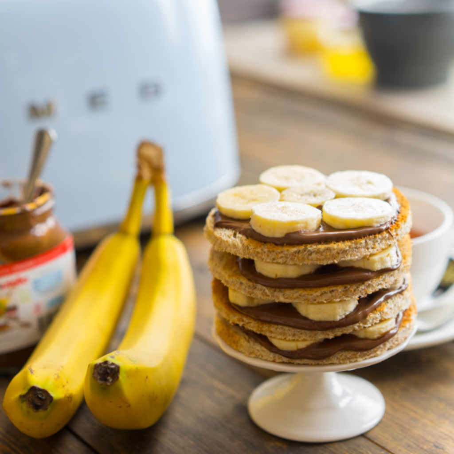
How far does the ripe yellow banana near [150, 328] sit from the metal spoon in jar near [38, 159]?
a. 29 centimeters
b. 13 centimeters
b
What's the camera depth reading for the toasted bread slice near [311, 249]?
a. 64 centimeters
b. 42 centimeters
b
depth of the stacked toast sandwich near [312, 267]
a. 43 centimeters
b. 90 centimeters
a
